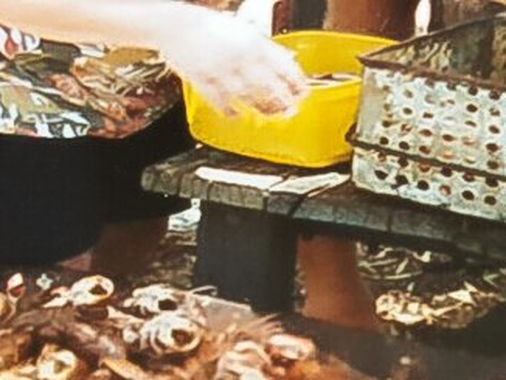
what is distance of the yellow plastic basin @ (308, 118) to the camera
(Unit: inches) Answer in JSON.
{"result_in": 86.9}
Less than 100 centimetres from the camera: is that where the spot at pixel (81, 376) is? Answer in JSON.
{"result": false}
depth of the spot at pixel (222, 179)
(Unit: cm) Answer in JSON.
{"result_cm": 223.6}
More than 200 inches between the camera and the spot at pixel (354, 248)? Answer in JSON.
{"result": false}
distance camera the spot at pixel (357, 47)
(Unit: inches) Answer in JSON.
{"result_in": 86.5}
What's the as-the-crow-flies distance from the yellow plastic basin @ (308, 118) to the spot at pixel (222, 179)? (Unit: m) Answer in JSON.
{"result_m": 0.111}
